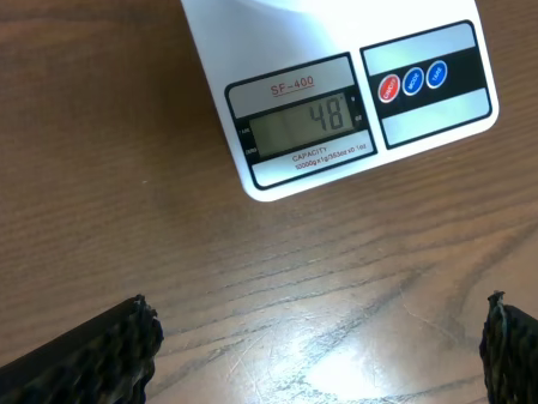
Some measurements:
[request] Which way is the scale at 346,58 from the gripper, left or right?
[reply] Right.
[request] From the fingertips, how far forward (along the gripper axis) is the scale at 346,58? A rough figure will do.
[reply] Roughly 14 cm.
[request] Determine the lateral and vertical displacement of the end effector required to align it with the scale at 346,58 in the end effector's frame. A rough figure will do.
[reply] Right by 1 cm, up by 4 cm.
